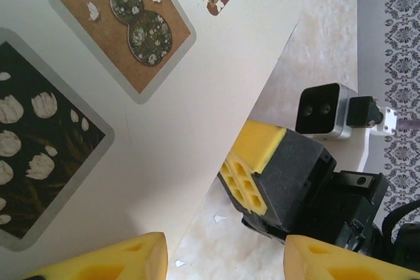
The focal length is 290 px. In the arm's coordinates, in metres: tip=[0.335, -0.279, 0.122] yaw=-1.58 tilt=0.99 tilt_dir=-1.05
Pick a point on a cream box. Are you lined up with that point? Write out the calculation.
Cream box: pixel (176, 104)
Going straight down, the gripper lands at: (176, 234)
Error right in the image ~ 0.000 m
Error up in the image ~ 0.048 m
Image right, in the arm's axes = (cos(yaw), sin(yaw)) = (cos(-1.58), sin(-1.58)) = (-0.009, -1.000)
Image up, in the arm's axes = (-sin(yaw), cos(yaw)) = (1.000, -0.009)
Move = error right * image right + error up * image up = 0.000 * (-0.009, -1.000) + 0.048 * (1.000, -0.009) = (0.048, 0.000) m
Target = tip + move = (0.335, -0.279) + (0.048, 0.000) = (0.383, -0.279) m
Distance to move = sqrt(0.048**2 + 0.000**2) = 0.048 m
Lined up (within 0.02 m)? 0.048 >= 0.02, so no
